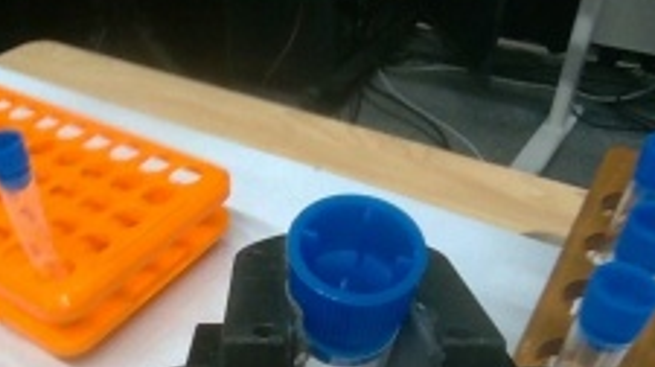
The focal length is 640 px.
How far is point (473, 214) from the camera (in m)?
0.413
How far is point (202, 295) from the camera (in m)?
0.334
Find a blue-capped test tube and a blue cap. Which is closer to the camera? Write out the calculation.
Blue-capped test tube: pixel (4, 152), depth ≈ 23.1 cm
Blue cap: pixel (356, 251), depth ≈ 8.6 cm
Comparison: 8.6 < 23.1
Closer to the camera: blue cap
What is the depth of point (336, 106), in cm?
179.6
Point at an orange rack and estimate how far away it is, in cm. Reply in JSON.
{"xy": [135, 196], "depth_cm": 32.0}
